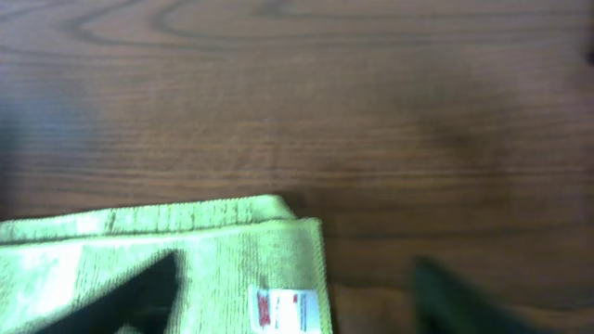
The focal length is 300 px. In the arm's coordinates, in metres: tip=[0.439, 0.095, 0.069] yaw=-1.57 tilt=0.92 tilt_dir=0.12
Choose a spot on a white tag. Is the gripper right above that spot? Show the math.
White tag: pixel (289, 311)
Going straight down, the gripper lands at: (316, 294)
Error right in the image ≈ -0.015 m
Error up in the image ≈ -0.008 m
Image right, in the arm's axes = (cos(yaw), sin(yaw)) = (cos(-1.57), sin(-1.57)) = (0.001, -1.000)
Image up, in the arm's axes = (-sin(yaw), cos(yaw)) = (1.000, 0.001)
Move = error right × image right + error up × image up = -0.015 × (0.001, -1.000) + (-0.008) × (1.000, 0.001) = (-0.008, 0.015) m
Target = tip + move = (0.439, 0.095) + (-0.008, 0.015) = (0.431, 0.110) m
Distance to move = √((-0.008)² + 0.015²) = 0.017 m
Lined up (within 0.02 m)? 0.017 < 0.02, so yes
